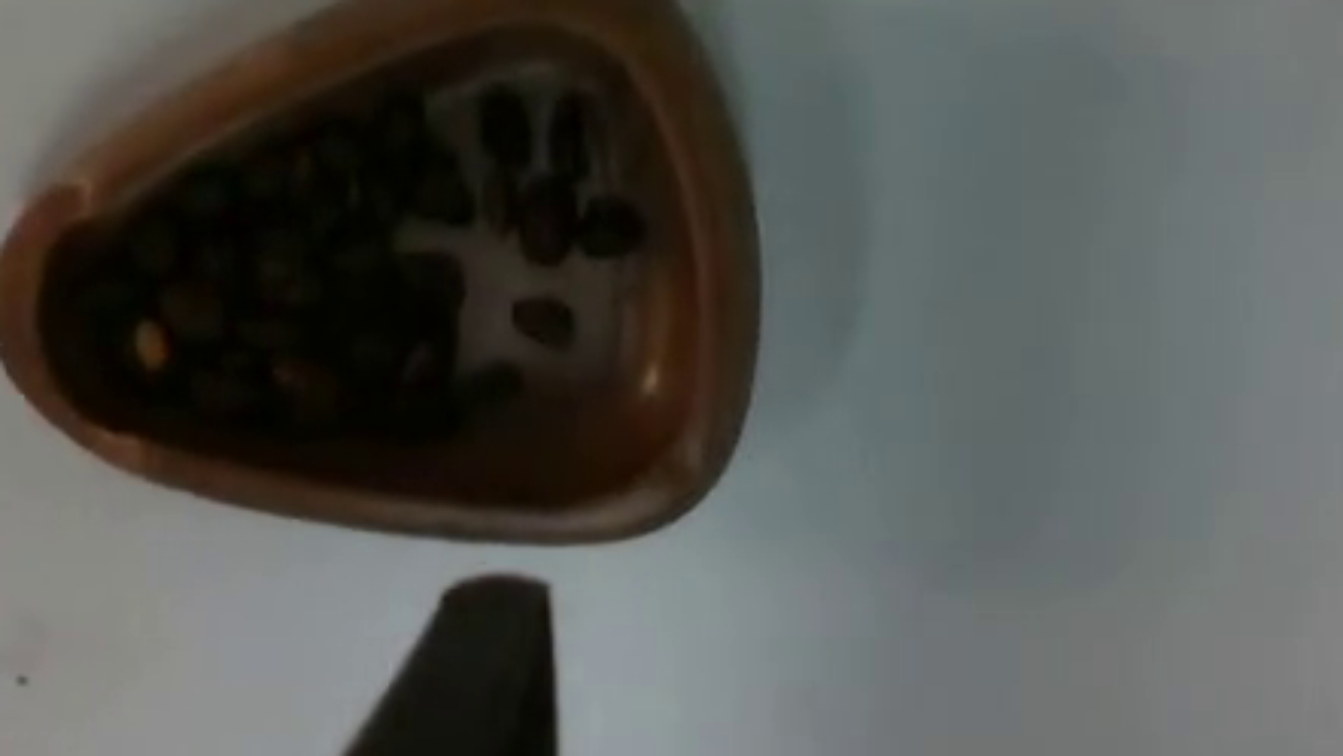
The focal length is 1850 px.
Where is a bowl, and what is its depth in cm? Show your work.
Location: (621, 426)
Opposite edges: (4, 241), (755, 241)
Apparent size = 755 - 4 = 751 px
Physical size ≈ 9.4 cm
Distance = focal length × physical size / apparent size = 1850 × 9.4 / 751 = 23.2 cm
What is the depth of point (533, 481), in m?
0.240
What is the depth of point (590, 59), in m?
0.231
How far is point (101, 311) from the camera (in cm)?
23.8
